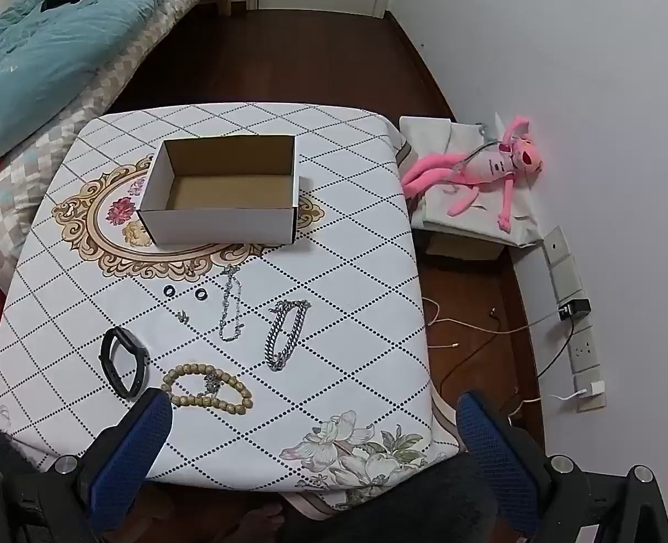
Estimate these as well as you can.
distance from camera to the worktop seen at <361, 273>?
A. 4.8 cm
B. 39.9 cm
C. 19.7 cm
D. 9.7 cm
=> B
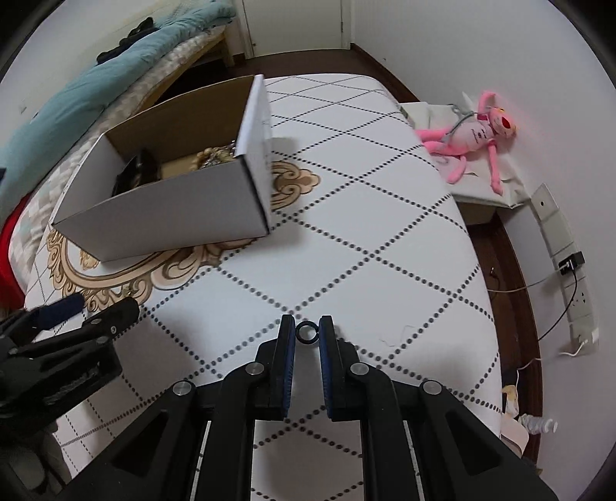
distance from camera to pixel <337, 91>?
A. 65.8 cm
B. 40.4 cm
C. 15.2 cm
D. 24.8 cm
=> D
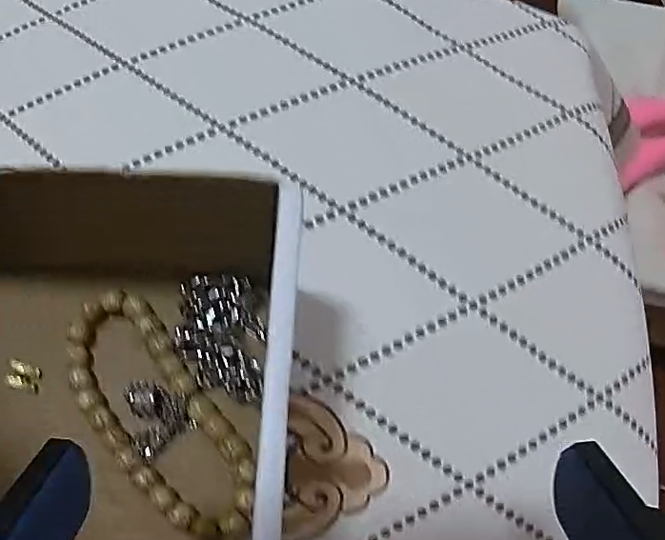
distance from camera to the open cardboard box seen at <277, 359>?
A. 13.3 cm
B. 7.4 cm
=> A
